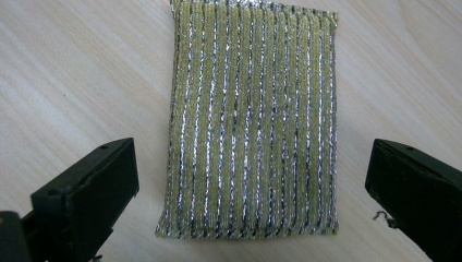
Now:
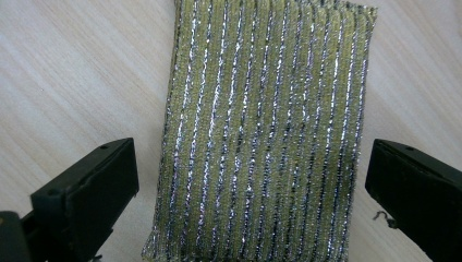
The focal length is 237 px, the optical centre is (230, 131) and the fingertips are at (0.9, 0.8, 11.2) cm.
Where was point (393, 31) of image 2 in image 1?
[354, 30]
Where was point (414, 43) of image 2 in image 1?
[372, 38]
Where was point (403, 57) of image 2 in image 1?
[365, 50]
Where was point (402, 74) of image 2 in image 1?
[366, 64]
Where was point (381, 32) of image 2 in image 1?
[344, 31]
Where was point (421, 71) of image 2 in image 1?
[381, 61]
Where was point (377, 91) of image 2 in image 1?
[346, 78]
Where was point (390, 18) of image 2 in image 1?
[350, 20]
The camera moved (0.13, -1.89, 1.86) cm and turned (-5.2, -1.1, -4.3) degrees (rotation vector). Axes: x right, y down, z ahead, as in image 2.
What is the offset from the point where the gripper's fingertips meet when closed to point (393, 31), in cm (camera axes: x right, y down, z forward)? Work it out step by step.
In image 1: (354, 30)
Lens distortion: small
With the camera's turn undone = (354, 30) rotated by (5.2, 1.1, 4.3) degrees = (374, 13)
Shift in x = 374 − 393 = -19 px
Pixels from centre = 374 − 230 = 144 px
Depth = (focal length × move right − pixels from centre × move ahead) / shift = (237 × 0.13 − 144 × 1.86) / (-19) = (30.81 − 267.84) / (-19) = -237.03 / (-19) = 12.5 cm
Right of the camera ≈ 8.7 cm
Down from the camera ≈ -5.4 cm
From the fingertips = (right, down, depth) − fingertips = (8.7, -5.4, 12.5) − (0.9, 0.8, 11.2) = (7.8, -6.2, 1.3) cm
Is that point where the fingertips would close? no
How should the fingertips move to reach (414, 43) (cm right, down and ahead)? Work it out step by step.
In image 1: (372, 38)
Lens distortion: small
With the camera's turn undone = (372, 38) rotated by (5.2, 1.1, 4.3) degrees = (392, 23)
Shift in x = 392 − 414 = -22 px
Pixels from centre = 392 − 230 = 162 px
Depth = (focal length × move right − pixels from centre × move ahead) / shift = (237 × 0.13 − 162 × 1.86) / (-22) = (30.81 − 301.32) / (-22) = -270.51 / (-22) = 12.3 cm
Right of the camera ≈ 9.7 cm
Down from the camera ≈ -4.6 cm
From the fingertips = (right, down, depth) − fingertips = (9.7, -4.6, 12.3) − (0.9, 0.8, 11.2) = (8.8, -5.4, 1.1) cm
Is that point where the fingertips would close? no
